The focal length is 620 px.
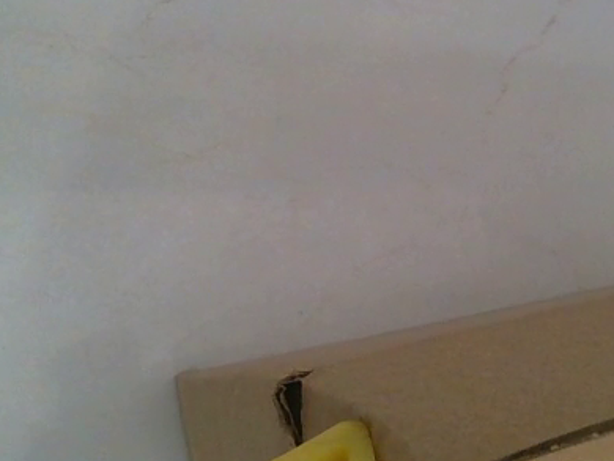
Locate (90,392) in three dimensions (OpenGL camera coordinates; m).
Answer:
(-0.083, -0.063, -0.249)

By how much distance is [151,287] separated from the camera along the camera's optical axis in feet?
0.863

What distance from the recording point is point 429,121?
0.320 m

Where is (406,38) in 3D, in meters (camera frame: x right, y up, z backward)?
(0.054, 0.103, -0.327)

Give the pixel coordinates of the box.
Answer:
(580, 356)

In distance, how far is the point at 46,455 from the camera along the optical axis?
0.788ft

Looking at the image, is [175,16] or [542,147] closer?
[175,16]

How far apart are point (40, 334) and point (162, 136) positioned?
0.094m

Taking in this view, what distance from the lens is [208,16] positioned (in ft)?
0.966

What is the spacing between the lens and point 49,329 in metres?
0.249

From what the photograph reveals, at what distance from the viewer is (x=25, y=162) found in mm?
259

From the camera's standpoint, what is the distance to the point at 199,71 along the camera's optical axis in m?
0.288

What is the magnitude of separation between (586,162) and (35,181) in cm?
28.7

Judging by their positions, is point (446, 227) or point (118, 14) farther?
point (446, 227)

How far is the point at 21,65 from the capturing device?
0.871ft

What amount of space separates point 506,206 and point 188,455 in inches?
7.83

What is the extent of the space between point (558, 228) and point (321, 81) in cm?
15.3

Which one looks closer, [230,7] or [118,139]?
[118,139]
